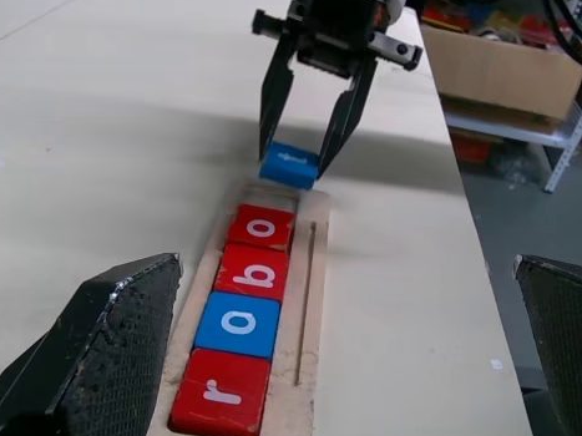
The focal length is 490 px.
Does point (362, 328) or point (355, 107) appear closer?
point (362, 328)

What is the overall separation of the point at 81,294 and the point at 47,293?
17.6 centimetres

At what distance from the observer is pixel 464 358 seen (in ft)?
0.754

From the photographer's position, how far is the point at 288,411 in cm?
19.1

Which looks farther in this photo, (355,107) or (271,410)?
(355,107)

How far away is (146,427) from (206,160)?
264mm

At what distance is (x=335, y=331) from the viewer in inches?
9.10

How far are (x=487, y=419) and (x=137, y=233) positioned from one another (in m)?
0.195

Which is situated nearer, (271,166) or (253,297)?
(253,297)

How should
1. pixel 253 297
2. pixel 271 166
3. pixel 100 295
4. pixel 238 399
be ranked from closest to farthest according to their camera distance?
pixel 100 295 → pixel 238 399 → pixel 253 297 → pixel 271 166

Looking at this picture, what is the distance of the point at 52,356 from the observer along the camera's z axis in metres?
0.063

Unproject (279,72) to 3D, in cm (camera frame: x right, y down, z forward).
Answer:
(-0.6, -8.4, 28.7)

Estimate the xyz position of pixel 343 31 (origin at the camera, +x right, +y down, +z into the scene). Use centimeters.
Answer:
(2.9, -10.1, 26.8)

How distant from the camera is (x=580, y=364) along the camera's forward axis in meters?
0.076

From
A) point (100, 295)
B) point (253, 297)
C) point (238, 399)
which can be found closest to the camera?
point (100, 295)

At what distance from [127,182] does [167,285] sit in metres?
0.224

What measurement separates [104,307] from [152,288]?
0.017m

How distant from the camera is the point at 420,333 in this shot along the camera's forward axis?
238mm

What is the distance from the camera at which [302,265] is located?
0.258 m

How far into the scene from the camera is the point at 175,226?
0.908 ft

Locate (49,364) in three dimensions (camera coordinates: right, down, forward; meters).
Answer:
(-0.031, 0.019, 0.062)

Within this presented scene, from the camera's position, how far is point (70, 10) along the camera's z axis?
1.779 ft
